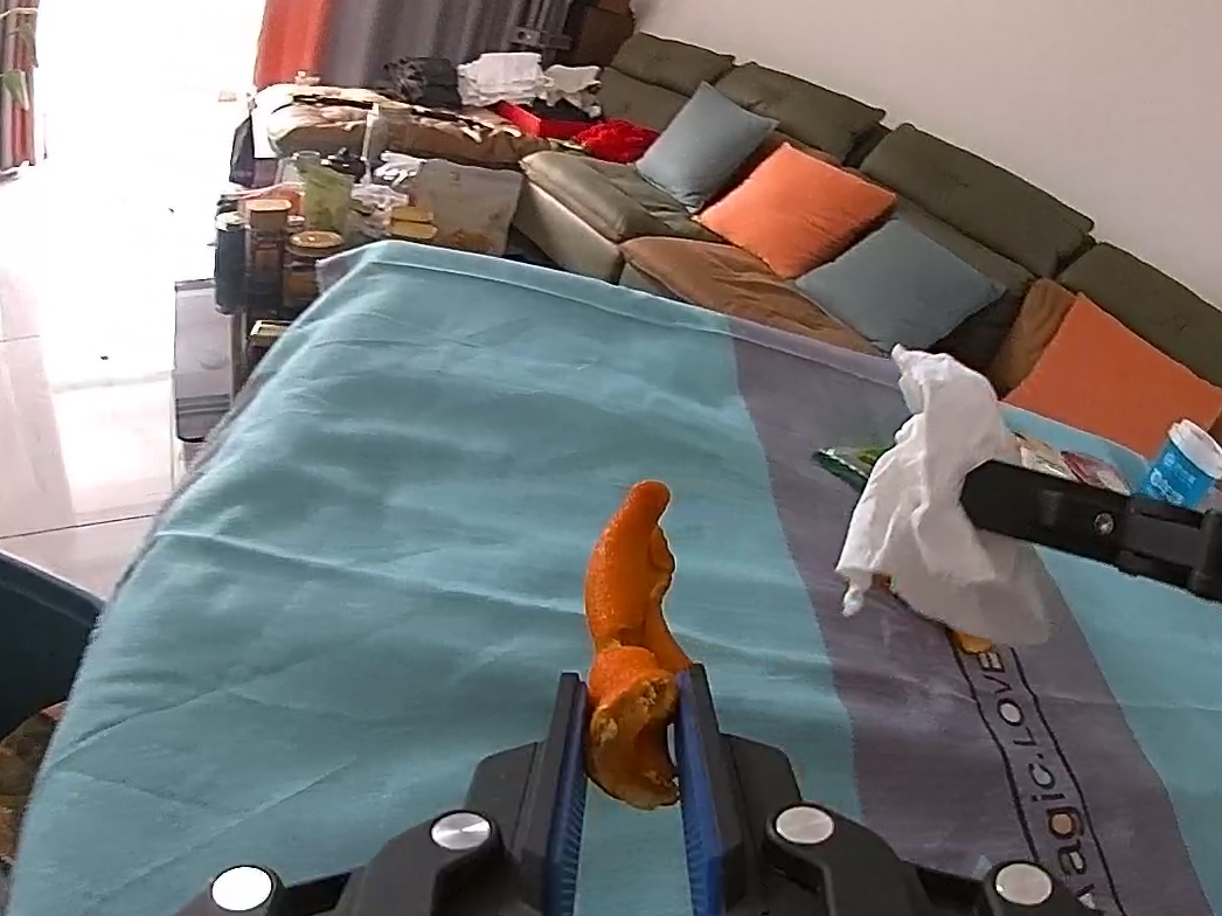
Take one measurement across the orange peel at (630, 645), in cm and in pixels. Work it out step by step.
Real size ≈ 1.7 cm
Opposite edges: (592, 646), (680, 644)
Size in the image = √((680 - 592)² + (646 - 644)²) = 88 px
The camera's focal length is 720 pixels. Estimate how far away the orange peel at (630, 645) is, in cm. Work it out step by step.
Depth = focal length × real size / size in the image = 720 × 1.7 / 88 = 13.9 cm
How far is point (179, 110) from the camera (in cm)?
273.1
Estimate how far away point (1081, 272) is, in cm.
151.4
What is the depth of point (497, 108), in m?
2.626
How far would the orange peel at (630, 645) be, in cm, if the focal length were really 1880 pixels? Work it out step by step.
Depth = focal length × real size / size in the image = 1880 × 1.7 / 88 = 36.3 cm
